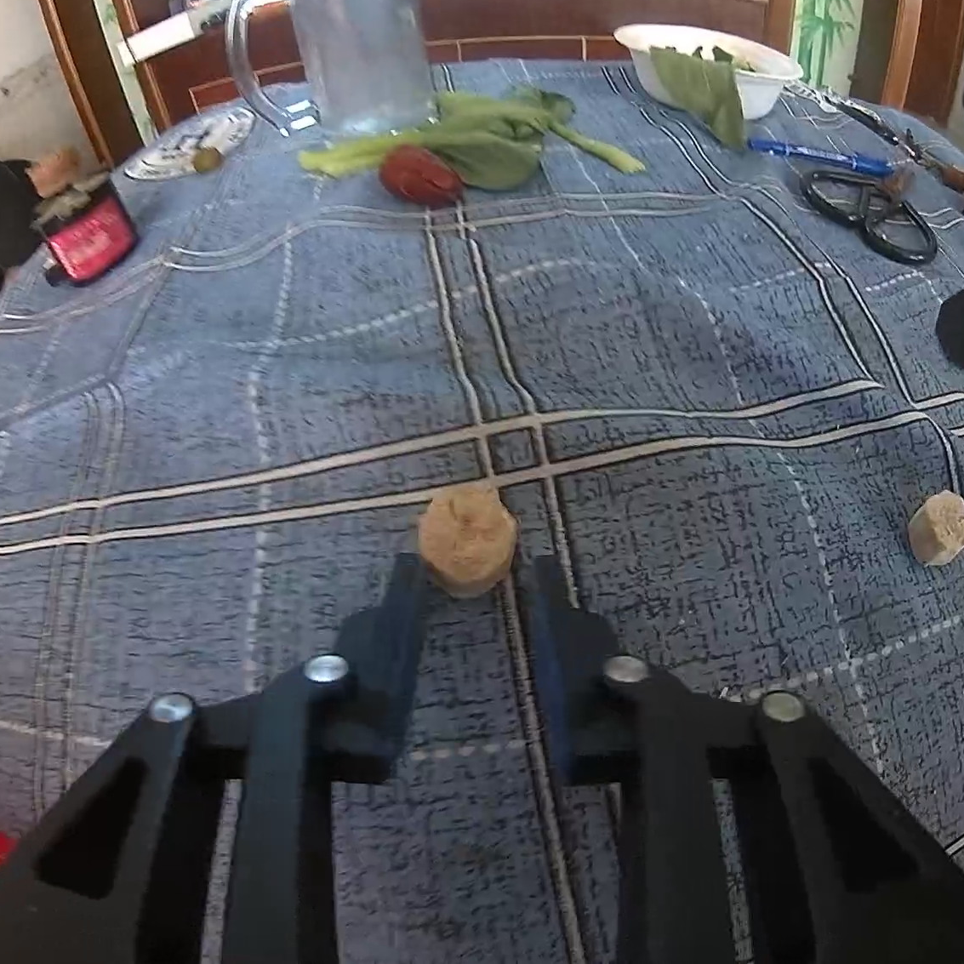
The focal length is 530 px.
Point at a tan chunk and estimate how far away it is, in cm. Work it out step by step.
Pixel: (467, 544)
Edge pixels: (440, 491), (495, 584)
Apparent size = √((495 − 440)² + (584 − 491)²) = 108 px
True size ≈ 2.6 cm
Depth = focal length × true size / apparent size = 530 × 2.6 / 108 = 12.8 cm
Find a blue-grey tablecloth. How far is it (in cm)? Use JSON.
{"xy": [653, 335], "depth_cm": 16.7}
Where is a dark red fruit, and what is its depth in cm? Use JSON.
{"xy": [419, 178], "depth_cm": 23.4}
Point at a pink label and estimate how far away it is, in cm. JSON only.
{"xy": [88, 246], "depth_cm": 23.8}
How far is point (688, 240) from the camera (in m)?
0.208
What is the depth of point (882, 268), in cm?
19.2
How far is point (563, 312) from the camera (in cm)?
17.5
